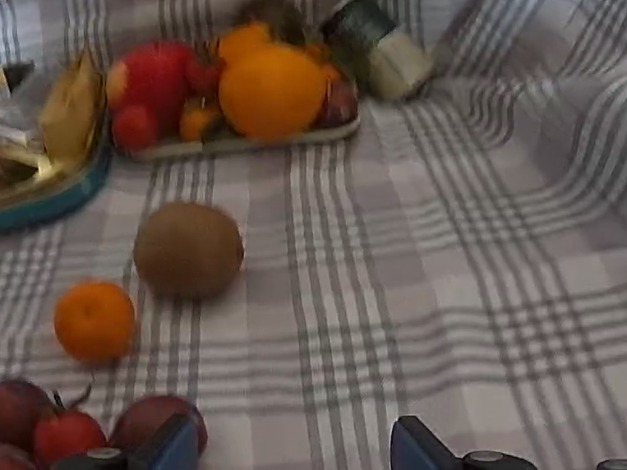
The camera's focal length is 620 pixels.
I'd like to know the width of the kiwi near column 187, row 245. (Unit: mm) approx. 59 millimetres
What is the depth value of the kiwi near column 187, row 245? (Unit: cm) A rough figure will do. approx. 31 centimetres
